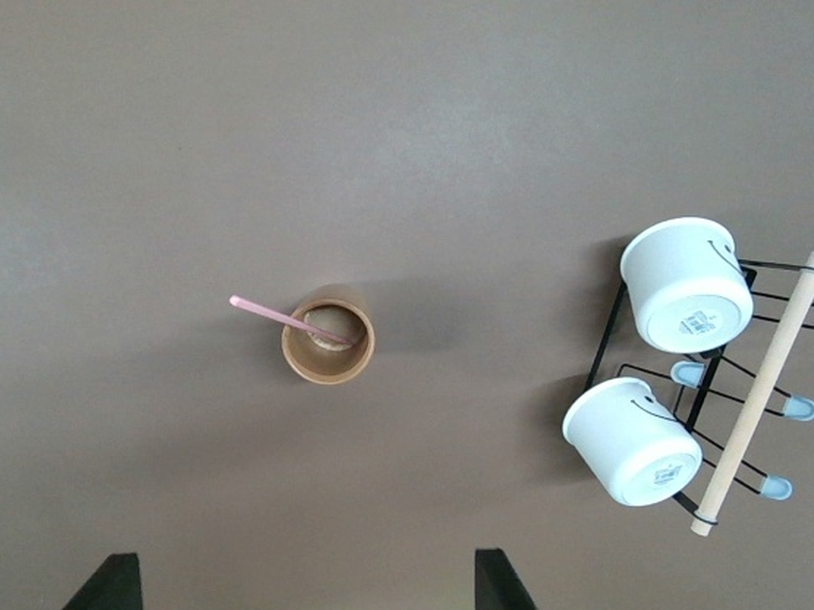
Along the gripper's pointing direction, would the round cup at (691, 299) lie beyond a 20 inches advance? no
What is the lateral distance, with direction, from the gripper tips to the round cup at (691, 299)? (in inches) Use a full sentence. Taken left-right from the claw, the round cup at (691, 299) is located 11.5 inches right.
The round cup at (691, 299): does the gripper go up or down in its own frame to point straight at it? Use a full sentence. In the end effector's frame, the vertical direction toward the round cup at (691, 299) is up.
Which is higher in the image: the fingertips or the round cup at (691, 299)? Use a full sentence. The round cup at (691, 299) is higher in the image.
